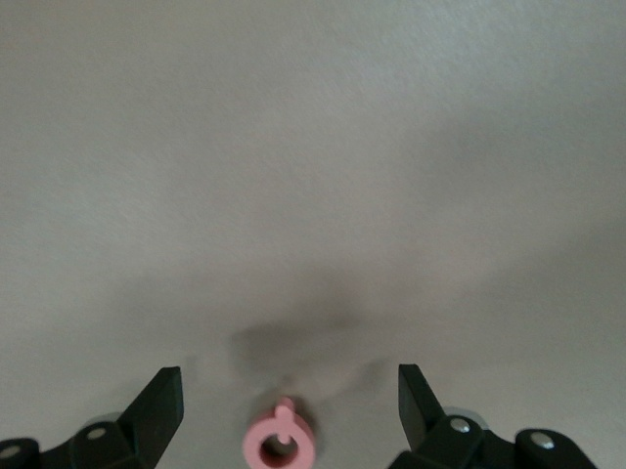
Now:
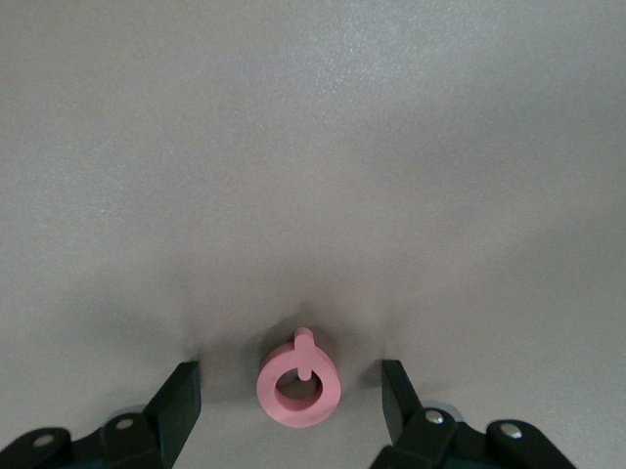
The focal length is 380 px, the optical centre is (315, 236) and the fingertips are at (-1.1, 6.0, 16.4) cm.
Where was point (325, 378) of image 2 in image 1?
[301, 444]
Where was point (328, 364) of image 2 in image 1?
[304, 432]
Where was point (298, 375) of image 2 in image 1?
[278, 439]
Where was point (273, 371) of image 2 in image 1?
[256, 433]
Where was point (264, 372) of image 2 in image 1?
[249, 434]
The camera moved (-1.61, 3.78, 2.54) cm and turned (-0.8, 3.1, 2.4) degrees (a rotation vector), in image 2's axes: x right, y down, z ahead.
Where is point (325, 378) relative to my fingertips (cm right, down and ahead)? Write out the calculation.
In image 1: (301, 444)
Lens distortion: small
Corrected for the turn = (301, 444) rotated by (0.8, -3.1, -2.4) degrees = (289, 439)
Parallax in y = 439 − 378 = 61 px
Pixels from centre = 439 − 236 = 203 px
Depth = (focal length × move down − pixels from centre × move ahead) / parallax = (380 × 3.78 − 203 × 2.54) / 61 = (1436.4 − 515.62) / 61 = 920.78 / 61 = 15.1 cm
Right of the camera = (x − centre x) × depth / focal length = (325 − 315) × 15.1 / 380 = 0.4 cm
Down from the camera = (y − centre y) × depth / focal length = (378 − 236) × 15.1 / 380 = 5.6 cm
From the fingertips = (right, down, depth) − fingertips = (0.4, 5.6, 15.1) − (-1.1, 6.0, 16.4) = (1.5, -0.4, -1.3) cm
If I closed now, would that point be between the fingertips? yes
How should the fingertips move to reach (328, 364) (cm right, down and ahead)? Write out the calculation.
In image 1: (304, 432)
Lens distortion: small
Corrected for the turn = (304, 432) rotated by (0.8, -3.1, -2.4) degrees = (292, 427)
Parallax in y = 427 − 364 = 63 px
Pixels from centre = 427 − 236 = 191 px
Depth = (focal length × move down − pixels from centre × move ahead) / parallax = (380 × 3.78 − 191 × 2.54) / 63 = (1436.4 − 485.14) / 63 = 951.26 / 63 = 15.1 cm
Right of the camera = (x − centre x) × depth / focal length = (328 − 315) × 15.1 / 380 = 0.5 cm
Down from the camera = (y − centre y) × depth / focal length = (364 − 236) × 15.1 / 380 = 5.1 cm
From the fingertips = (right, down, depth) − fingertips = (0.5, 5.1, 15.1) − (-1.1, 6.0, 16.4) = (1.6, -0.9, -1.3) cm
If I closed now, would that point be between the fingertips? yes
